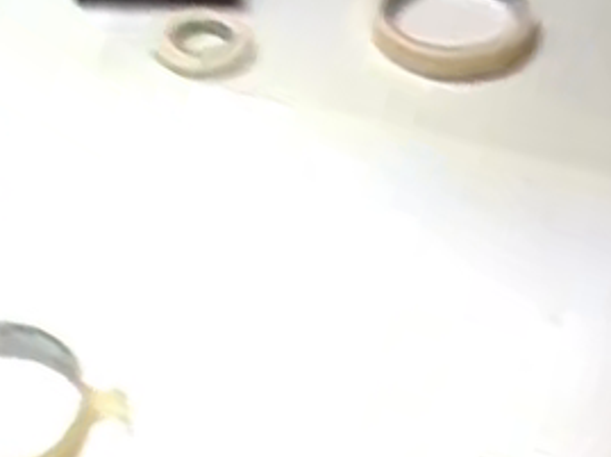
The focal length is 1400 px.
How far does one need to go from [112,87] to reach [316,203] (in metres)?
0.151

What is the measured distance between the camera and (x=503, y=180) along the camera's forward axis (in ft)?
2.338

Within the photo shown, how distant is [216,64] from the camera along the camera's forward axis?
2.570ft

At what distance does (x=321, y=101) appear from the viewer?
757 millimetres

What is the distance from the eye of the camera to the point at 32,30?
2.637 feet

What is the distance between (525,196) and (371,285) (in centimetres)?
9.2

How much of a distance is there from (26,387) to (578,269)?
26.7 cm

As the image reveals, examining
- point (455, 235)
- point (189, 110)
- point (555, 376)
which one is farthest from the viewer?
point (189, 110)

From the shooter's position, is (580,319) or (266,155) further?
(266,155)

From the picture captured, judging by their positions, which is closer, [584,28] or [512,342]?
[512,342]

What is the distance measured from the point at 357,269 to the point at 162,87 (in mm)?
171

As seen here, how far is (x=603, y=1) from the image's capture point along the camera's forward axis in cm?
101.1

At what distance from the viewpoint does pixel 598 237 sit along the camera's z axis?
690mm

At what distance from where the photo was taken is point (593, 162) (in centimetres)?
73.7

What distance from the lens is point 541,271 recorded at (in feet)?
2.213

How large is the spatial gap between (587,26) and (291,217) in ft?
1.331

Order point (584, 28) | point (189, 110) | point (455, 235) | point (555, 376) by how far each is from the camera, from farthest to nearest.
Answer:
1. point (584, 28)
2. point (189, 110)
3. point (455, 235)
4. point (555, 376)

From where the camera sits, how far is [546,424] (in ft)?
1.999

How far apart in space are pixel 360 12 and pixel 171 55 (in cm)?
11.0

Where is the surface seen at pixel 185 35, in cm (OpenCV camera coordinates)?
(-6.8, -11.0, 79.3)

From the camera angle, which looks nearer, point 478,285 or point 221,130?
point 478,285

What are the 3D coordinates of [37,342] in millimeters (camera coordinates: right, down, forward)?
(-122, 52, 637)

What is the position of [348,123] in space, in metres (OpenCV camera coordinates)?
(0.023, -0.056, 0.746)
